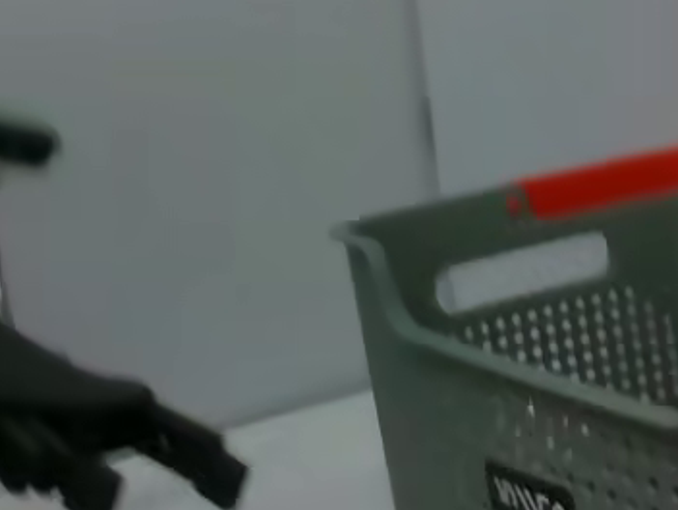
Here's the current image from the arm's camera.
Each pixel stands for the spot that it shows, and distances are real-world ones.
[request] Say how far the spot at pixel (379, 402) is from the spot at pixel (379, 49). Round it.
[reply] That's roughly 43 cm.
[request] Depth to the spot at pixel (236, 371), please. Round it.
[reply] Somewhere near 92 cm.
[request] How far is the spot at pixel (524, 60) to the spot at pixel (122, 323)? Round it.
[reply] Roughly 35 cm in a straight line.
